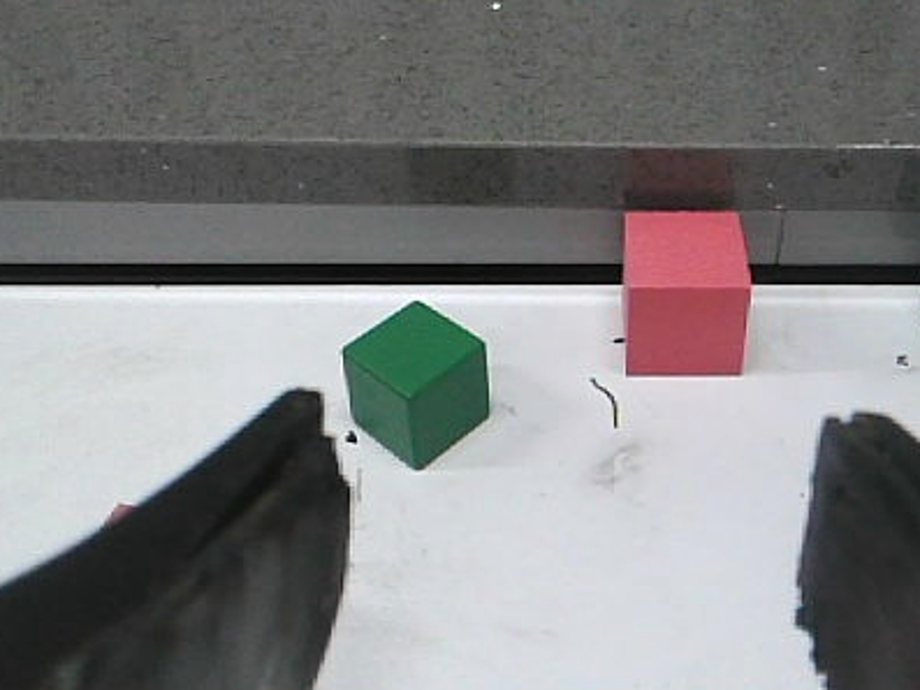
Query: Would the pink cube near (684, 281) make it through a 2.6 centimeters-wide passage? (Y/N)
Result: N
